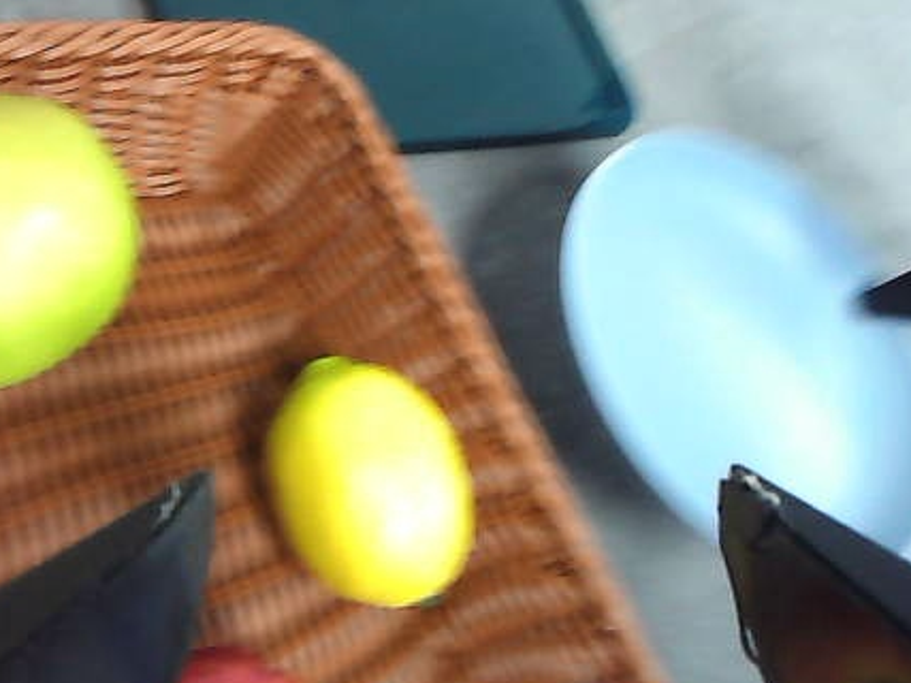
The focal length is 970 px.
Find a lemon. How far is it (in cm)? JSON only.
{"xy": [372, 479], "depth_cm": 28.4}
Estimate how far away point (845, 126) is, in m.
0.710
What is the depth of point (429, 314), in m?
0.332
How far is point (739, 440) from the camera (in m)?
0.478
